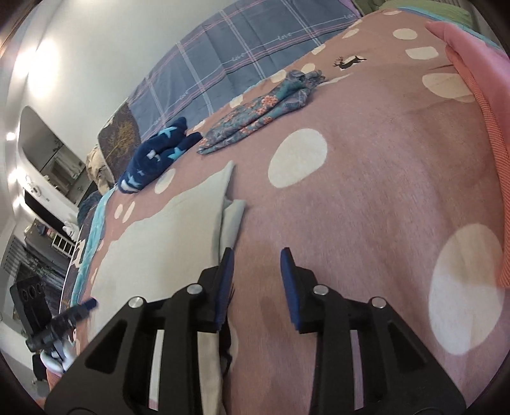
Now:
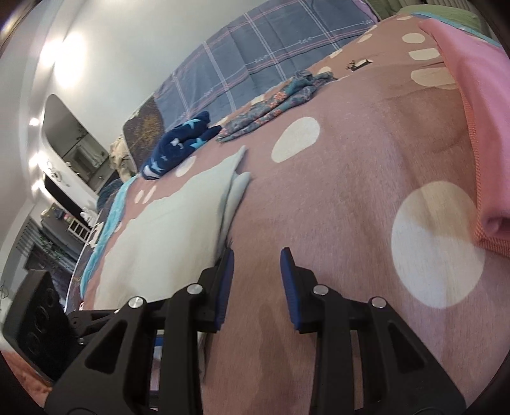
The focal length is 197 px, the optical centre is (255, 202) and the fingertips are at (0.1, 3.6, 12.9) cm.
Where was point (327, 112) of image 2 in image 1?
[335, 125]
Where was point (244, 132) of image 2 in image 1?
[229, 143]
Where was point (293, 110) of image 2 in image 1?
[287, 117]
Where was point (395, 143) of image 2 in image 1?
[427, 174]
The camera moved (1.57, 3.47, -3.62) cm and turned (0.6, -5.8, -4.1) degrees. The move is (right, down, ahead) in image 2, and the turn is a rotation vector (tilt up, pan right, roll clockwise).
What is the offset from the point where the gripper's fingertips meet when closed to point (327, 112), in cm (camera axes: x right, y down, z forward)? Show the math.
In image 1: (335, 125)
Lens distortion: significant, but it mostly cancels in the depth
Corrected for the turn = (335, 125) rotated by (-0.6, 5.8, 4.1) degrees = (365, 131)
Disparity in x = 365 - 327 = 38 px
Pixels from centre = 365 - 255 = 110 px
Depth = (focal length · move right - pixels from centre · move ahead) / disparity = (197 · 1.57 - 110 · (-3.62)) / 38 = (309.29 - (-398.2)) / 38 = 707.49 / 38 = 18.6 cm
Right of the camera ≈ 7.8 cm
Down from the camera ≈ -9.7 cm
From the fingertips = (right, down, depth) - fingertips = (7.8, -9.7, 18.6) - (0.1, 3.6, 12.9) = (7.7, -13.3, 5.7) cm
Between the fingers? no
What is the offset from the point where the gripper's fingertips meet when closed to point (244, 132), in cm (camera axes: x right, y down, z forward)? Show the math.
In image 1: (229, 143)
Lens distortion: too large to triangulate
Depth ≈ 33.9 cm
Right of the camera ≈ -2.0 cm
Down from the camera ≈ -12.6 cm
From the fingertips = (right, down, depth) - fingertips = (-2.0, -12.6, 33.9) - (0.1, 3.6, 12.9) = (-2.1, -16.2, 21.0) cm
Between the fingers? no
